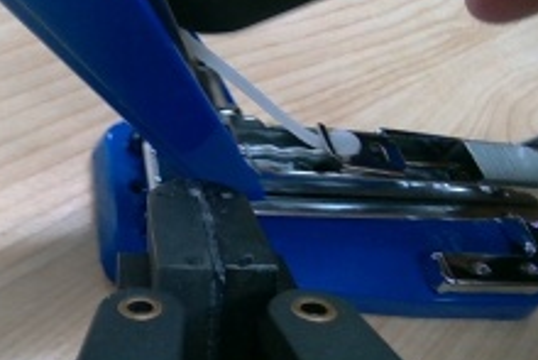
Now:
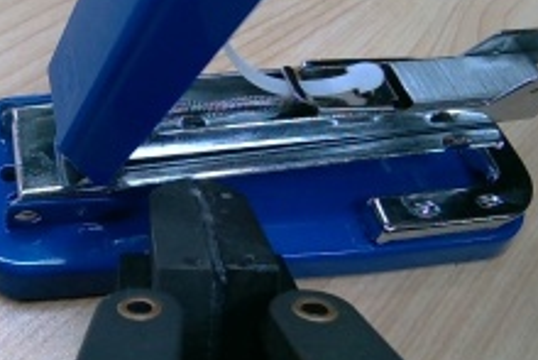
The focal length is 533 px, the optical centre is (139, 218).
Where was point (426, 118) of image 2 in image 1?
[488, 192]
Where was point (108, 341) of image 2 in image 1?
on the gripper
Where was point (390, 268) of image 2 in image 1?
[440, 315]
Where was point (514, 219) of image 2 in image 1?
out of view
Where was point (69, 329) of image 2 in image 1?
hidden
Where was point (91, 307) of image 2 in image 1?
hidden
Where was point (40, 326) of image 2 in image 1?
hidden
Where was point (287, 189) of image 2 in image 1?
[365, 234]
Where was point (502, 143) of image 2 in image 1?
out of view
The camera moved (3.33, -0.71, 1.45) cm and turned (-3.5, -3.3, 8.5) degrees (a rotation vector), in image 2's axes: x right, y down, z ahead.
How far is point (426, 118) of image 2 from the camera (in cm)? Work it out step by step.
In image 1: (488, 192)
Lens distortion: small
With the camera's turn undone = (488, 192) rotated by (3.5, 3.3, -8.5) degrees = (526, 101)
Shift in x = 526 − 426 = 100 px
Pixels from centre = 526 − 139 = 387 px
Depth = (focal length × move right − pixels from centre × move ahead) ÷ shift = (533 × 3.33 − 387 × 1.45) ÷ 100 = (1774.89 − 561.15) ÷ 100 = 1213.74 ÷ 100 = 12.1 cm
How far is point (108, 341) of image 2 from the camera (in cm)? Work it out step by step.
In image 1: it moves with the camera, so can't triangulate
Depth ≈ 6.3 cm
